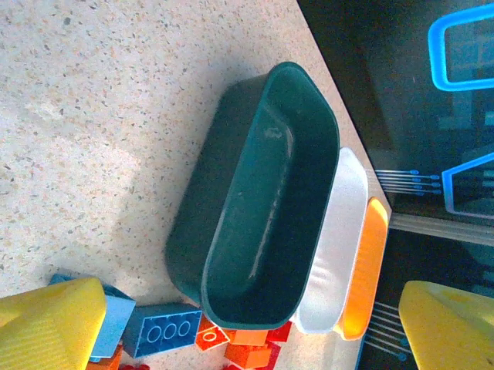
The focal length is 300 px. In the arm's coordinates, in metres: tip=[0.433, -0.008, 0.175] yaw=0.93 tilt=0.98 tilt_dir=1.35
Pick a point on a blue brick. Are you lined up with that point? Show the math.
Blue brick: at (160, 327)
Where the gripper would land if lowered vertically: (49, 219)
Offset right in the image ~ 0.064 m
Offset up in the image ~ -0.099 m
Image right, in the arm's axes = (cos(yaw), sin(yaw)) = (cos(0.93), sin(0.93)) = (0.598, 0.802)
Image up, in the arm's axes = (-sin(yaw), cos(yaw)) = (-0.802, 0.598)
Move = offset right * image right + offset up * image up = 0.064 * (0.598, 0.802) + (-0.099) * (-0.802, 0.598) = (0.118, -0.008) m
Target = tip + move = (0.433, -0.008) + (0.118, -0.008) = (0.551, -0.016) m
Distance to move = sqrt(0.118**2 + (-0.008)**2) = 0.118 m
Lined up (within 0.02 m)? 0.118 >= 0.02, so no
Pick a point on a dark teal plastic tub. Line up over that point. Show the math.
Dark teal plastic tub: at (241, 248)
Where the gripper would land if lowered vertically: (49, 219)
Offset right in the image ~ 0.184 m
Offset up in the image ~ -0.067 m
Image right, in the arm's axes = (cos(yaw), sin(yaw)) = (cos(0.93), sin(0.93)) = (0.598, 0.802)
Image up, in the arm's axes = (-sin(yaw), cos(yaw)) = (-0.802, 0.598)
Move = offset right * image right + offset up * image up = 0.184 * (0.598, 0.802) + (-0.067) * (-0.802, 0.598) = (0.164, 0.108) m
Target = tip + move = (0.433, -0.008) + (0.164, 0.108) = (0.597, 0.100) m
Distance to move = sqrt(0.164**2 + 0.108**2) = 0.196 m
Already lined up (within 0.02 m)? 0.196 >= 0.02, so no
